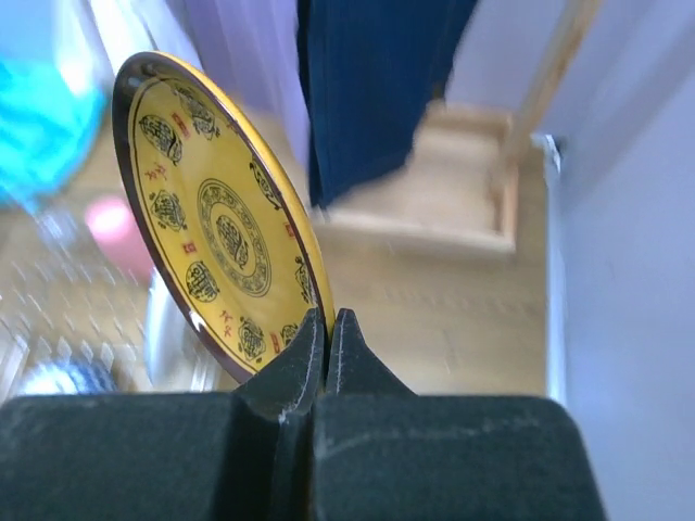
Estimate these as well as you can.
Check: the surface at (54, 33) nearer than 30 centimetres to camera?
No.

What distance is the surface at (652, 40) from the camera at? Give it in centimetres.
48.5 centimetres.

How much distance lies between the surface at (209, 284) and the surface at (54, 33), point to point? Give it in centimetres.
71.2 centimetres.

Tell me the distance from the camera to the surface at (209, 284). Give it in centimetres.
21.9 centimetres.

Given the surface at (396, 197) and the surface at (530, 121), return the one closer to the camera.
The surface at (530, 121).

